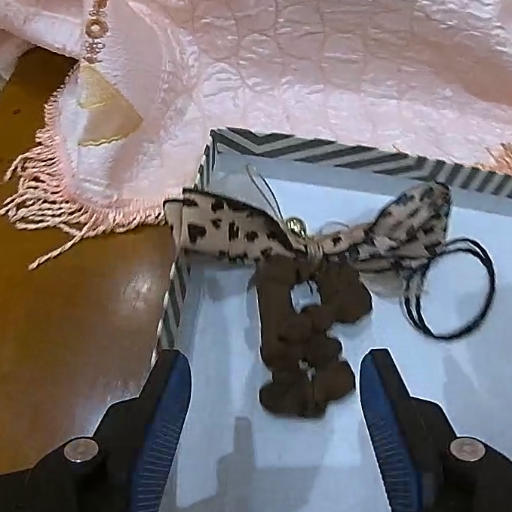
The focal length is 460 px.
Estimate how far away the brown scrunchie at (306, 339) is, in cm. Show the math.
True span ≈ 7.2 cm
Opposite edges: (306, 417), (312, 259)
Span in pixels = √((312 − 306)² + (417 − 259)²) = 158 px
Depth = focal length × true span / span in pixels = 460 × 7.2 / 158 = 21.0 cm
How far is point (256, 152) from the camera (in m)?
0.242
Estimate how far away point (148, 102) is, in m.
0.240
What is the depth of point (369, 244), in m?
0.220
